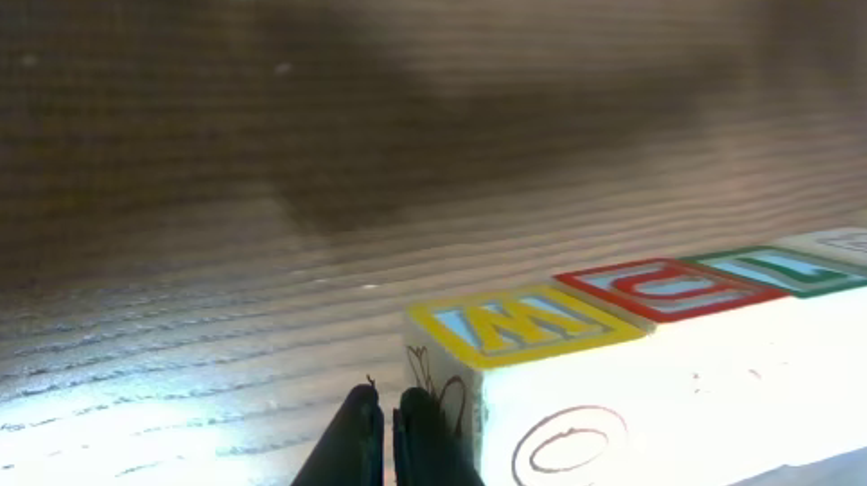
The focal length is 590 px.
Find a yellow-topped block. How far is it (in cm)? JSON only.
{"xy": [534, 372], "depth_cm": 7.8}
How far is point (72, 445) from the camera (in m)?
0.120
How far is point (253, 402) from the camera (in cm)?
13.8
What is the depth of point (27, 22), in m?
0.109
